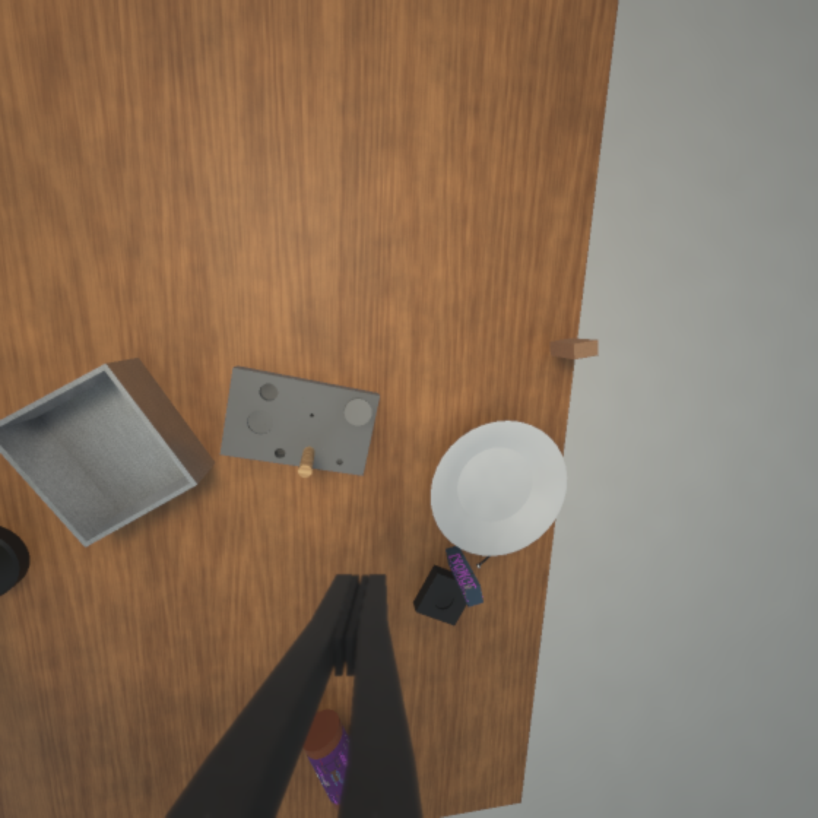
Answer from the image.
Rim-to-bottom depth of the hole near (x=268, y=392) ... 0.9 centimeters
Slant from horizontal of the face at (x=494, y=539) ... 27°
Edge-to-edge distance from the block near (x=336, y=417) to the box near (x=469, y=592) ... 17.0 centimeters
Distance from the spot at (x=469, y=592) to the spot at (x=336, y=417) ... 26.5 centimeters
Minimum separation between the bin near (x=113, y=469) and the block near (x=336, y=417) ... 1.8 centimeters
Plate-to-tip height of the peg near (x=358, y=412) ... 0.9 centimeters
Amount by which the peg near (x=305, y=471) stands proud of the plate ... 6.6 centimeters
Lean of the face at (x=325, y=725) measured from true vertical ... 0°
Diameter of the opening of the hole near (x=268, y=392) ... 2.1 centimeters
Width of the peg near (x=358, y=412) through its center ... 3.3 centimeters
